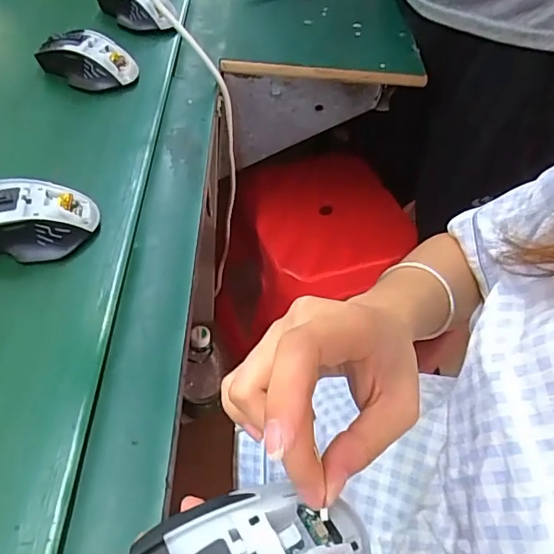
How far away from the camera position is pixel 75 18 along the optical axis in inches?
44.14

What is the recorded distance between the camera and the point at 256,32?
637mm

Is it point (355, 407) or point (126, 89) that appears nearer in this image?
point (355, 407)

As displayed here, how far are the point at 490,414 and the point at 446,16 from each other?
0.498 m

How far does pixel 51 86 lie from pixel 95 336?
1.096 feet

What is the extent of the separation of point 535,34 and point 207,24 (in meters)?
0.379

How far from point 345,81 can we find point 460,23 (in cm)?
14.2

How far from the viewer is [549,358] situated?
26.7 cm

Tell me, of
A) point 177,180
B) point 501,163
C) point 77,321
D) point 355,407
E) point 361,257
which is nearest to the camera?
point 355,407

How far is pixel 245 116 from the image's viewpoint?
2.136ft

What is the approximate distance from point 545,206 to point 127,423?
0.941ft

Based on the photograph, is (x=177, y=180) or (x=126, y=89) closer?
(x=177, y=180)

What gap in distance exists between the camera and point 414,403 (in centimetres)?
24.1

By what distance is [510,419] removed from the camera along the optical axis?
0.276m

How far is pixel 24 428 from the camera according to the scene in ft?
1.031

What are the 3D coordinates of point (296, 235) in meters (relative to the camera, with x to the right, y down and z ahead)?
(0.031, -0.071, 0.838)

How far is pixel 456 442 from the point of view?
31.7cm

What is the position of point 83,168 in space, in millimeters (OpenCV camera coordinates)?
(-231, -130, 572)

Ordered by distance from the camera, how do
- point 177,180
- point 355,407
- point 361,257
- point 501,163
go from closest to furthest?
point 355,407 < point 177,180 < point 501,163 < point 361,257

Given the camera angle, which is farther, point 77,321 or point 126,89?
point 126,89

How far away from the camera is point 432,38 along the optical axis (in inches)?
25.05

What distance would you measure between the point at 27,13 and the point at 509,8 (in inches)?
41.88

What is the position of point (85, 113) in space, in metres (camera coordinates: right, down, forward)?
(-0.217, -0.185, 0.540)
